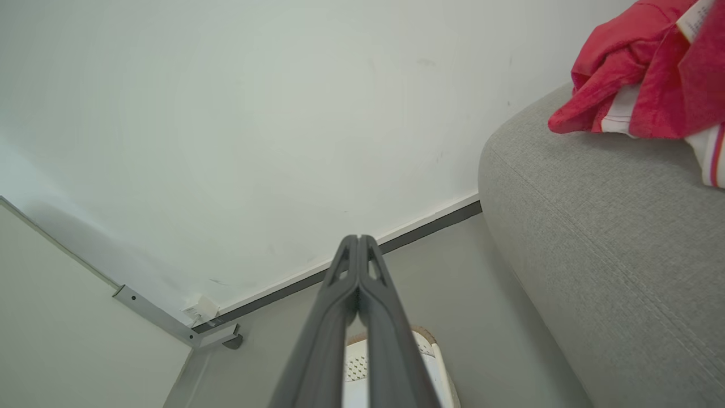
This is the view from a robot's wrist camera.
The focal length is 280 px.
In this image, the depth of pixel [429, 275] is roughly 728 millimeters.
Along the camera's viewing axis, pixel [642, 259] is 191 millimeters out.
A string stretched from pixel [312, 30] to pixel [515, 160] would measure 471 millimeters.
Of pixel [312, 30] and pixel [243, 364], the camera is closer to pixel [312, 30].
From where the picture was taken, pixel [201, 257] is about 905 millimeters away.
